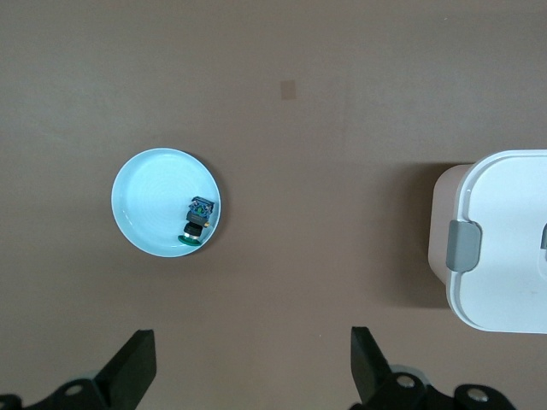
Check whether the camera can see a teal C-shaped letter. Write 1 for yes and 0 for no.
0
